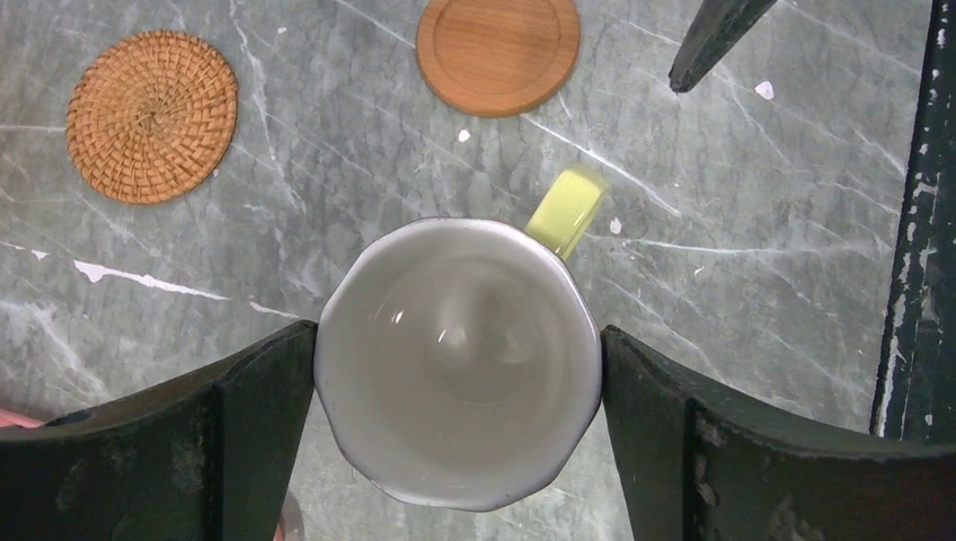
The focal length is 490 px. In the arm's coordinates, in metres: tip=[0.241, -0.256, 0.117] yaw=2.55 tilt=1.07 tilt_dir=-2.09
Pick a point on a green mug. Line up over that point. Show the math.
Green mug: at (457, 378)
Where the gripper would land: (456, 330)
Offset right in the picture ≈ 0.001 m
Offset up in the picture ≈ -0.014 m
Picture right, in the arm's axes = (cos(yaw), sin(yaw)) = (cos(2.55), sin(2.55)) = (-0.830, 0.558)
Picture up, in the arm's axes = (-sin(yaw), cos(yaw)) = (-0.558, -0.830)
Move = offset right × picture right + offset up × picture up = 0.001 × (-0.830, 0.558) + (-0.014) × (-0.558, -0.830) = (0.007, 0.012) m
New position = tip + move = (0.241, -0.256) + (0.007, 0.012) = (0.248, -0.244) m
Length of the move = √(0.007² + 0.012²) = 0.014 m
Lined up already (within 0.02 m)? 0.014 < 0.02, so yes
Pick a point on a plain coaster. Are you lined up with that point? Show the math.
Plain coaster: at (499, 54)
Where the gripper would land: (456, 330)
Offset right in the picture ≈ 0.005 m
Offset up in the picture ≈ 0.155 m
Picture right, in the arm's axes = (cos(yaw), sin(yaw)) = (cos(2.55), sin(2.55)) = (-0.830, 0.558)
Picture up, in the arm's axes = (-sin(yaw), cos(yaw)) = (-0.558, -0.830)
Move = offset right × picture right + offset up × picture up = 0.005 × (-0.830, 0.558) + 0.155 × (-0.558, -0.830) = (-0.091, -0.126) m
New position = tip + move = (0.241, -0.256) + (-0.091, -0.126) = (0.150, -0.382) m
Length of the move = √((-0.091)² + (-0.126)²) = 0.155 m
Lined up (within 0.02 m)? 0.155 ≥ 0.02, so no
